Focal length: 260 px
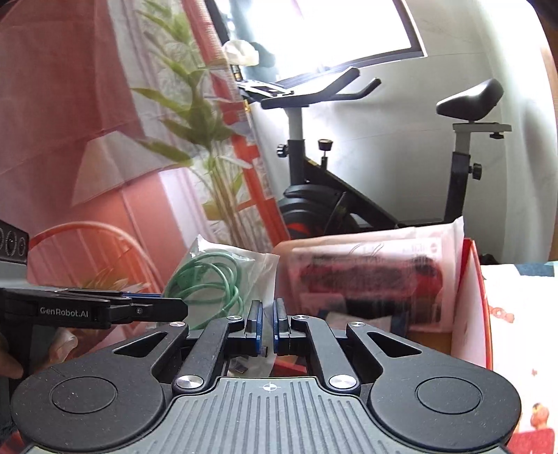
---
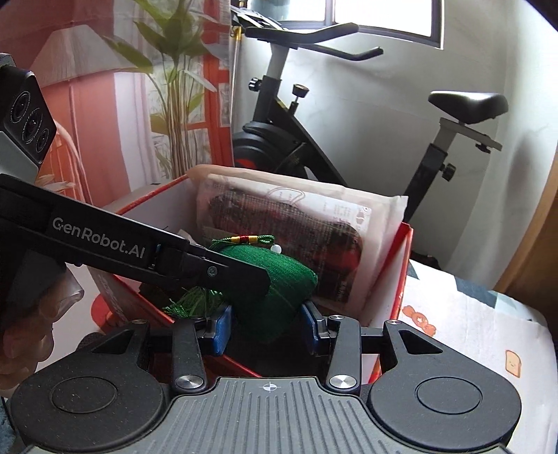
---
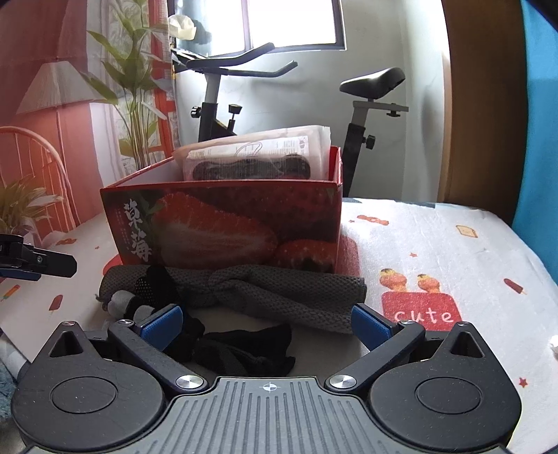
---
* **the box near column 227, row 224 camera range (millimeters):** 259
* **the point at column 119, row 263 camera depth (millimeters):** 367
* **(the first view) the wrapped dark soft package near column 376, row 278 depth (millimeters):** 316
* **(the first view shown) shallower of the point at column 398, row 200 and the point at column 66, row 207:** point at column 66, row 207
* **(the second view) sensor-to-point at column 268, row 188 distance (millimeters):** 296
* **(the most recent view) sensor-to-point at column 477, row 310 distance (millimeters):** 216
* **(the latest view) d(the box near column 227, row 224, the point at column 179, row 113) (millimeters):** 1222
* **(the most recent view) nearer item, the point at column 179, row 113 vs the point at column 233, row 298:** point at column 233, row 298
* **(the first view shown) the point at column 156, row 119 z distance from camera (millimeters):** 534
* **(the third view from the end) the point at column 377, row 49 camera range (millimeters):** 861
